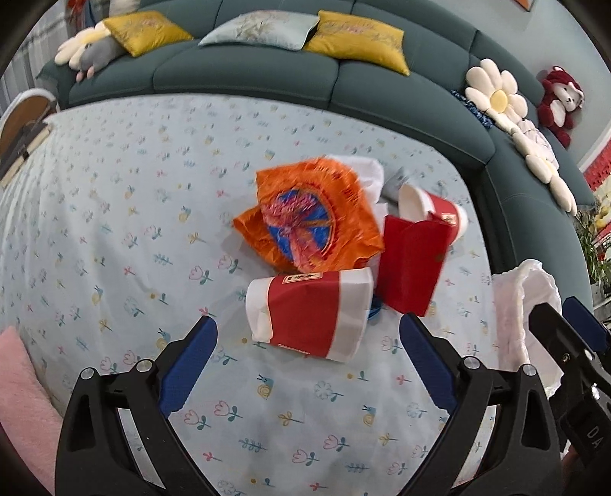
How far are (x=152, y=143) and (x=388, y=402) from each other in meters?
0.449

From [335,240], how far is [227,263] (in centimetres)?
10.4

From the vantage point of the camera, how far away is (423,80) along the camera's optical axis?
762mm

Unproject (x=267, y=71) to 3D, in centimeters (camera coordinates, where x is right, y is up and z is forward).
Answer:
(-12.7, 58.2, 61.1)

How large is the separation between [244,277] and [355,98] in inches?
27.95

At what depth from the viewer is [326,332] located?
16.5 centimetres

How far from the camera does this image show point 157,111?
12.60 inches

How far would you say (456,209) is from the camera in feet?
0.831

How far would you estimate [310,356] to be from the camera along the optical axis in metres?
0.189

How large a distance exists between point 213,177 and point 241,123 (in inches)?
5.08

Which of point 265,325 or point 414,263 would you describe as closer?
point 265,325

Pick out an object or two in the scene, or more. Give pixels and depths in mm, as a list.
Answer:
- orange wrapper (306, 218): 199 mm
- flowered tablecloth (115, 229): 207 mm
- red carton (412, 263): 181 mm

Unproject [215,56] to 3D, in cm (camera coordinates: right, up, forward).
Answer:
(-32.7, 69.4, 59.3)

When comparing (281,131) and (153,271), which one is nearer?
(153,271)

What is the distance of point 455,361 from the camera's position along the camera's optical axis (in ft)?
0.225

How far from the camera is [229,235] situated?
0.761ft

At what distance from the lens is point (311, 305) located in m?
0.154
